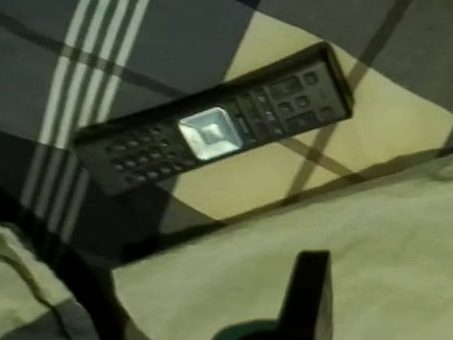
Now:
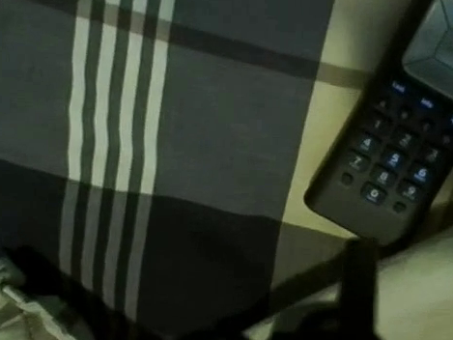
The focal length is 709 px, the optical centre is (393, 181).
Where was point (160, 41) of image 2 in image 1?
[115, 76]
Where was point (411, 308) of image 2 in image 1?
[252, 255]
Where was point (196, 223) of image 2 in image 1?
[118, 187]
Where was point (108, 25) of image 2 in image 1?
[81, 63]
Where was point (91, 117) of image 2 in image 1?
[61, 111]
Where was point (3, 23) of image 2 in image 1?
[4, 48]
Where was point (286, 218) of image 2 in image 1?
[179, 191]
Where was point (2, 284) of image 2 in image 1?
out of view
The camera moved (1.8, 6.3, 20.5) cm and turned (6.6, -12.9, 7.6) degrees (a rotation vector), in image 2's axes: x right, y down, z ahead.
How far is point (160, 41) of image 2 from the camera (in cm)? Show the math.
Match in image 1: (115, 76)
Lens distortion: small
With the camera's turn undone = (115, 76) rotated by (-6.6, 12.9, -7.6) degrees = (283, 187)
Disparity in y = 187 - 41 = 146 px
Pixels from centre = 187 - 181 = 6 px
Depth = (focal length * move down - pixels from centre * move ahead) / disparity = (709 * 6.3 - 6 * 20.5) / 146 = (4466.7 - 123) / 146 = 4343.7 / 146 = 29.8 cm
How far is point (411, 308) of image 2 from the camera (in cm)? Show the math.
Match in image 1: (252, 255)
Lens distortion: small
With the camera's turn undone = (252, 255) rotated by (-6.6, 12.9, -7.6) degrees = (428, 345)
Disparity in y = 345 - 308 = 37 px
Pixels from centre = 345 - 181 = 164 px
Depth = (focal length * move down - pixels from centre * move ahead) / disparity = (709 * 6.3 - 164 * 20.5) / 37 = (4466.7 - 3362) / 37 = 1104.7 / 37 = 29.9 cm
